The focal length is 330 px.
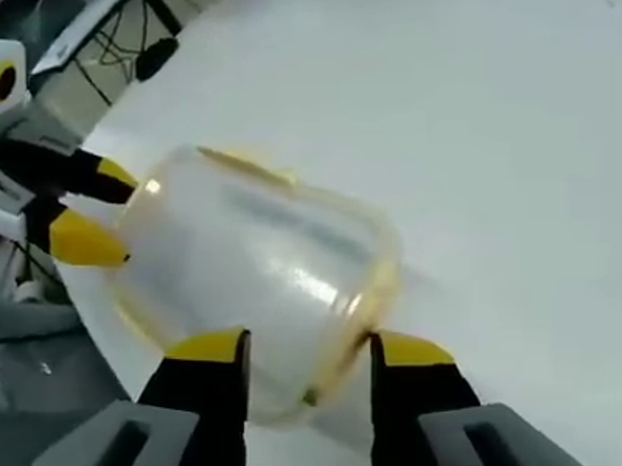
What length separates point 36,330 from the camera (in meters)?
0.236

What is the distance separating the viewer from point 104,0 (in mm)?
443

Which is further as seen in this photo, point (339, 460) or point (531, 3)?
point (531, 3)

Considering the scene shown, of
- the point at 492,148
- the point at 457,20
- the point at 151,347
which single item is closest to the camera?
the point at 492,148

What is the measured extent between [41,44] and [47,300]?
16.165 ft

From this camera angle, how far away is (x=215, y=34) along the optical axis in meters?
0.442

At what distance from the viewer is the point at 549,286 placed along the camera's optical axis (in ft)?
0.509

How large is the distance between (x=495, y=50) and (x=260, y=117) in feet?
0.781

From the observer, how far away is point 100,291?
28.7cm

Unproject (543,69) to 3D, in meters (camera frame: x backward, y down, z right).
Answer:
(-0.208, -0.134, 0.206)

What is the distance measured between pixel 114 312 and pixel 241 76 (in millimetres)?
295

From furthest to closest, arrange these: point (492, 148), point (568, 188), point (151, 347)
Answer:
point (151, 347) → point (492, 148) → point (568, 188)

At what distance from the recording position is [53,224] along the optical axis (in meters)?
0.142

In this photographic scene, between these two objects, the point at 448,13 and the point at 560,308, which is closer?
the point at 560,308

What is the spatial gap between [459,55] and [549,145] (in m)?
0.124

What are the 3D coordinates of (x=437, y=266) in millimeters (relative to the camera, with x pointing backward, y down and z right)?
(-188, 22, 76)

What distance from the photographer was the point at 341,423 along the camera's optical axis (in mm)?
169

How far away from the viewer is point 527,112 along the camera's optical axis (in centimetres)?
20.1

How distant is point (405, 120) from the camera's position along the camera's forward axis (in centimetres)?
23.9

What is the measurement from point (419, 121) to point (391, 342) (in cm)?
18.8

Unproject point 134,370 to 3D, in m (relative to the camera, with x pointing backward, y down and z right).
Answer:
(-0.233, 0.122, -0.146)

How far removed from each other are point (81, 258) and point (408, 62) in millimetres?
301
